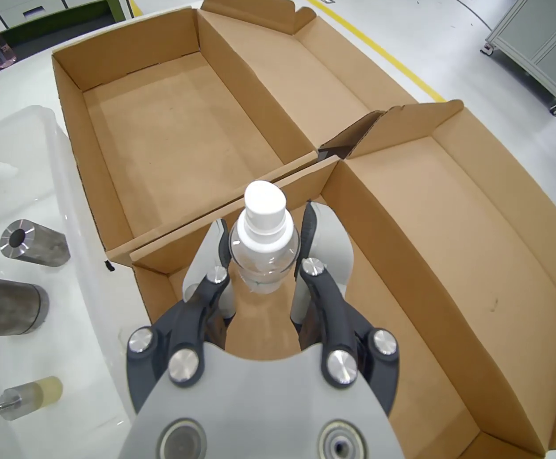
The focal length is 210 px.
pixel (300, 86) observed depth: 263 mm
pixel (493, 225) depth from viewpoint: 250 mm
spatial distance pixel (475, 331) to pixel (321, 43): 491 mm
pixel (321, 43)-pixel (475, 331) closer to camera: Pixel (475, 331)
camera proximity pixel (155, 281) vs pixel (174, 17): Pixel (155, 281)
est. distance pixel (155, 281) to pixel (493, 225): 389 mm
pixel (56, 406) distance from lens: 177 mm
